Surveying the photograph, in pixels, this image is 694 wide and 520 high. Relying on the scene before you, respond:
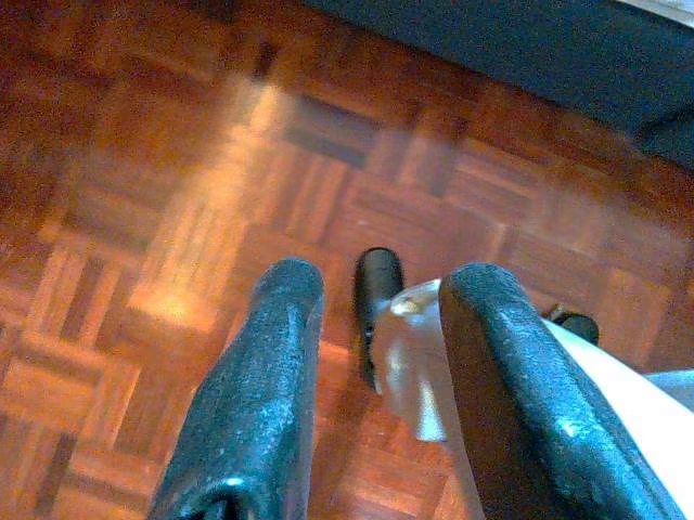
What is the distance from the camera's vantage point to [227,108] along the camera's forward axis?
649 millimetres

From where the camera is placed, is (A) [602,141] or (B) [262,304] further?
(A) [602,141]

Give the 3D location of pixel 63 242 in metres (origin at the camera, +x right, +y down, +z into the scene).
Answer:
(-0.425, -0.030, 0.643)

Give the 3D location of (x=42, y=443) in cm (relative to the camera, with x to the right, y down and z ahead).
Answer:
(-45.7, 27.0, 64.6)

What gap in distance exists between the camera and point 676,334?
26.46 inches

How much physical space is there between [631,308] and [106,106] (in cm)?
85.2

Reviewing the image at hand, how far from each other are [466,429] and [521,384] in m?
0.029

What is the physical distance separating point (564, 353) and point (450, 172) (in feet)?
2.051

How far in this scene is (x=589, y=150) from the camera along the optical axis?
26.29 inches

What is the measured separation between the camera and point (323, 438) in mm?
663

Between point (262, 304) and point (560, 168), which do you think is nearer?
point (262, 304)

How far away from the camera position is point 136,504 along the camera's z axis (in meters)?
0.647

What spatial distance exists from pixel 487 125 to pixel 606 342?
383 mm

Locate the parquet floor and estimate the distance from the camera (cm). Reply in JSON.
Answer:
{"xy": [164, 161], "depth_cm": 64.7}

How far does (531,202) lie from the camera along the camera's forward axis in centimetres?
66.7

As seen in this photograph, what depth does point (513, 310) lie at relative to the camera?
77 mm

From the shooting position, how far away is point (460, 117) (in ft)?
2.173
